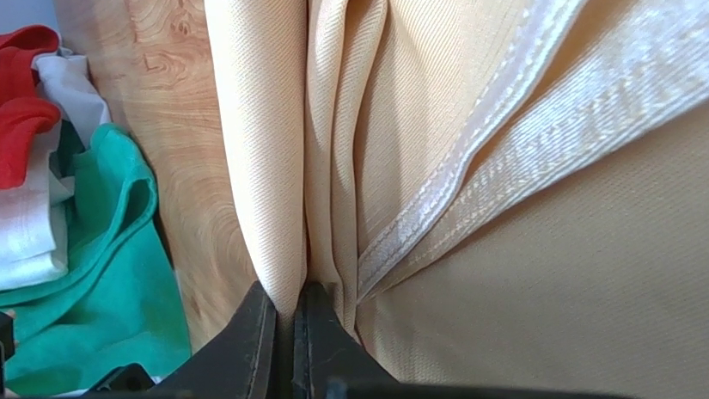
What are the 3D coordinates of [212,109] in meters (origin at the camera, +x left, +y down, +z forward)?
(0.057, -0.036, 0.219)

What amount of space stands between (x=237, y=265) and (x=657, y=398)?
0.18 m

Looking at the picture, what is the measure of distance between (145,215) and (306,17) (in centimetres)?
25.4

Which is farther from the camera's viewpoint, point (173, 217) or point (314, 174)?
point (173, 217)

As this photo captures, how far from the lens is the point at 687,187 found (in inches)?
3.02

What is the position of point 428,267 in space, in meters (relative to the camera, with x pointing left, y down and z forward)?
(-0.016, 0.015, 0.125)

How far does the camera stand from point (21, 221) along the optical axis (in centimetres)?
31.9

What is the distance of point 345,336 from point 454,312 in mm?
29

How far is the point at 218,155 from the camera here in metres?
0.23

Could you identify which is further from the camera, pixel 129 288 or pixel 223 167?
pixel 129 288

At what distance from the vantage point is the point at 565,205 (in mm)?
92

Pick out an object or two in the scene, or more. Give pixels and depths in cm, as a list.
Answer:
- napkin (580,314): 9.4 cm

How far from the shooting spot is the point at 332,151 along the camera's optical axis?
129mm

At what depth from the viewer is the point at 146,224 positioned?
339 millimetres

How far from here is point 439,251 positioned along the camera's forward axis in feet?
0.39

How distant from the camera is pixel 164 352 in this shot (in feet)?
1.14

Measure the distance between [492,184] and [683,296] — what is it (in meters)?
0.03

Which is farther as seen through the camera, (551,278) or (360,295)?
(360,295)
